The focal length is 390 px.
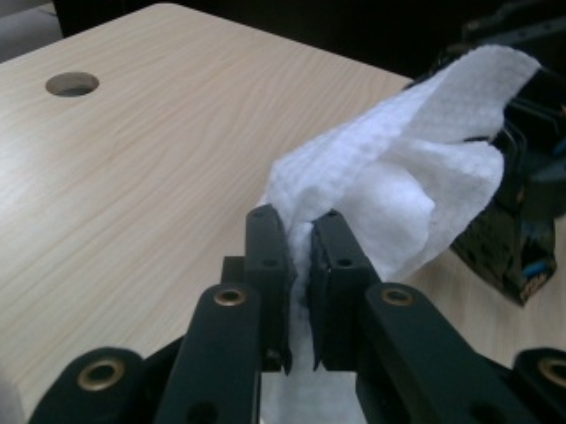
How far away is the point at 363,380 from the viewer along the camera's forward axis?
75 mm

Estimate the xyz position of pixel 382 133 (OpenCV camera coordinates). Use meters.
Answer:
(0.026, -0.021, 0.104)

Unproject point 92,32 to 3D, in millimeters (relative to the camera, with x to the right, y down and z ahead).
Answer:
(-228, -216, 443)

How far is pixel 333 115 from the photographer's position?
0.391 metres

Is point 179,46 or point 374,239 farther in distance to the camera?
point 179,46

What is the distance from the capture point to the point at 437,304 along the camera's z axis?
0.251 metres

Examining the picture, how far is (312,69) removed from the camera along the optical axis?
45.4 cm

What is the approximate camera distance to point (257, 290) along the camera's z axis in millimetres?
72

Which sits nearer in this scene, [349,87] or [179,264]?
[179,264]

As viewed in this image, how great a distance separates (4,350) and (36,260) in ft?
0.186

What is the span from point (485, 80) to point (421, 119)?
0.022m

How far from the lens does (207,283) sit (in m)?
0.234

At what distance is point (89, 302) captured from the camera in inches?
8.35

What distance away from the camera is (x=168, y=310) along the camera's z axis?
0.218 meters

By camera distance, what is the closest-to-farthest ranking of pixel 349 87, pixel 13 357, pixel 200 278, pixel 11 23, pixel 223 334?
pixel 223 334 → pixel 13 357 → pixel 200 278 → pixel 349 87 → pixel 11 23

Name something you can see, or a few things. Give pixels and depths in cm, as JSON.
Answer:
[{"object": "white wipe", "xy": [400, 168], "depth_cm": 11.9}]

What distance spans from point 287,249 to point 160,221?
0.190 meters

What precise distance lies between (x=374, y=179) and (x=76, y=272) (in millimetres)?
194
